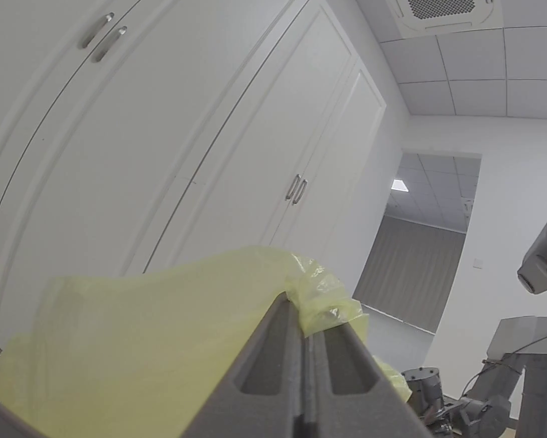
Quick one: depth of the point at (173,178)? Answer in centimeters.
68.7 centimeters
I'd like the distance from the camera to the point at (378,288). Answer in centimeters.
704.2 centimeters
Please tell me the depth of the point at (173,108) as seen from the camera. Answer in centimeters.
62.4 centimeters
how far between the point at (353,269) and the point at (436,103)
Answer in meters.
2.105 meters
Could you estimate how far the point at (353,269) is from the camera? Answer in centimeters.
267.7 centimeters
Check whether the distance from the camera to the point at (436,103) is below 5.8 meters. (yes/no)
yes
